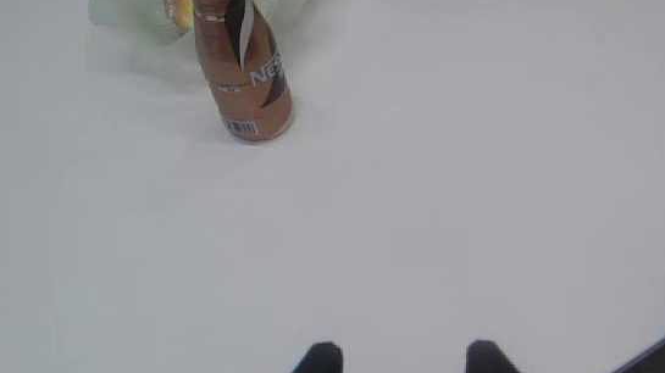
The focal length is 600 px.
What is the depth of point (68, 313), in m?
0.399
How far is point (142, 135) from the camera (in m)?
0.495
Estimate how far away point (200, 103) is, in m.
0.512
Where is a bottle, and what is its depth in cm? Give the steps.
Position in the image: (239, 59)
Edges: (198, 55), (269, 32)
Size in the image = √((269 − 198)² + (55 − 32)²) = 75 px
Physical size ≈ 5.3 cm
Distance from the camera = focal length × physical size / size in the image = 600 × 5.3 / 75 = 42.4 cm
